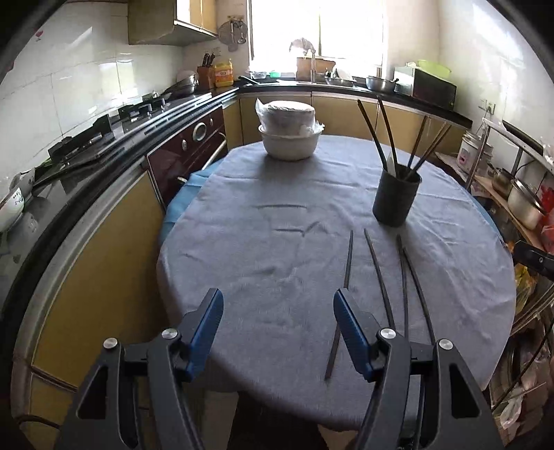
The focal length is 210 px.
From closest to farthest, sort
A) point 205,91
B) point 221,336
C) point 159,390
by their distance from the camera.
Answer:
point 159,390
point 221,336
point 205,91

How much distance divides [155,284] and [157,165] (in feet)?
0.860

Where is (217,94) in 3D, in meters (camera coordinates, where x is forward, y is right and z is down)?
(0.738, -0.256, -0.617)

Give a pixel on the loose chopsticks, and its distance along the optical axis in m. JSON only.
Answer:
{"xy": [380, 277], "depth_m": 0.291}

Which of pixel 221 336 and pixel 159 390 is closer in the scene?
pixel 159 390

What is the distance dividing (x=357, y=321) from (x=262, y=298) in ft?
0.672

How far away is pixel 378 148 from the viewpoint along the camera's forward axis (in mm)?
321

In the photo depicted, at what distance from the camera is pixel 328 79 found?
1164 millimetres

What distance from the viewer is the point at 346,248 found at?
33.8cm

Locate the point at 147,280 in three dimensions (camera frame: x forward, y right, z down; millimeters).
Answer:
(374, -266, 89)

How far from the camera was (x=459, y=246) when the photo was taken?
1.074 ft

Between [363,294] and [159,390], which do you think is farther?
[363,294]

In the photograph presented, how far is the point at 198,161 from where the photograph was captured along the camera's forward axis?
23.95 inches

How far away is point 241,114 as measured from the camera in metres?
1.125

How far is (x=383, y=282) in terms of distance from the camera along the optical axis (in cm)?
28.5

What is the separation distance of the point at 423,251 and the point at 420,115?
1.281m

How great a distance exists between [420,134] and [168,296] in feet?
1.772

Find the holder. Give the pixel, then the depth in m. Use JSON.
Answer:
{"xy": [395, 196], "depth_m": 0.330}

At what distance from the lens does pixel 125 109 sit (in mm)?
589
